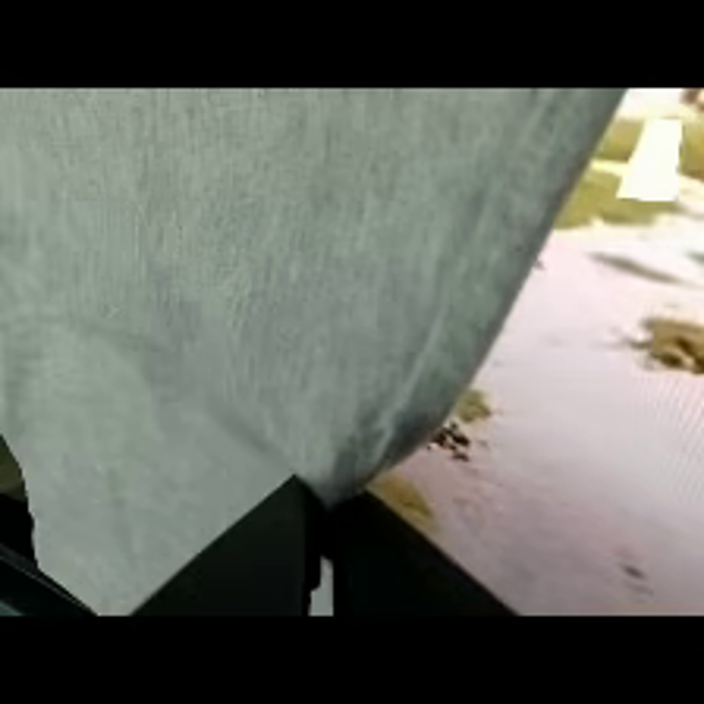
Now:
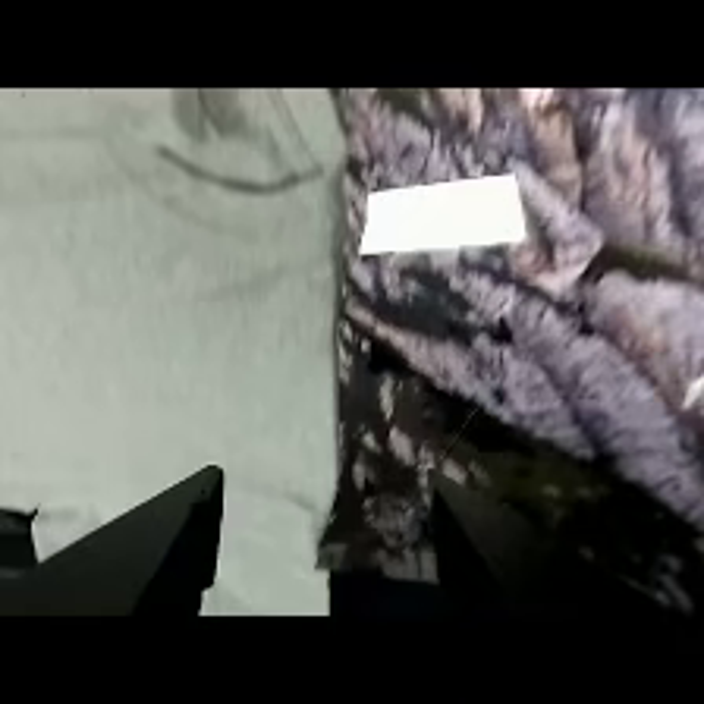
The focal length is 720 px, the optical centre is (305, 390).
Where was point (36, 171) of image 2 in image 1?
out of view
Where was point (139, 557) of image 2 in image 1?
on the gripper
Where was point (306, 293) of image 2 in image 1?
out of view
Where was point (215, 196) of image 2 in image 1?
out of view
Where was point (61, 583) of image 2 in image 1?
on the gripper
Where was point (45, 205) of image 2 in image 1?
out of view
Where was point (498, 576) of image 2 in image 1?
on the gripper
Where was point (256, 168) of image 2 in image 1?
out of view
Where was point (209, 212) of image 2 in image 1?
out of view
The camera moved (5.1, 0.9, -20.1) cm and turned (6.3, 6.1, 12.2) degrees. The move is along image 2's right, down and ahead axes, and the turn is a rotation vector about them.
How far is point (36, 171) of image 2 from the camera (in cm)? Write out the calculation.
Match in image 1: out of view, so can't triangulate
Estimated depth ≈ 39.0 cm
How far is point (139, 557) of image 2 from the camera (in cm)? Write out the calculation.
Match in image 1: it moves with the camera, so can't triangulate
Estimated depth ≈ 11.7 cm
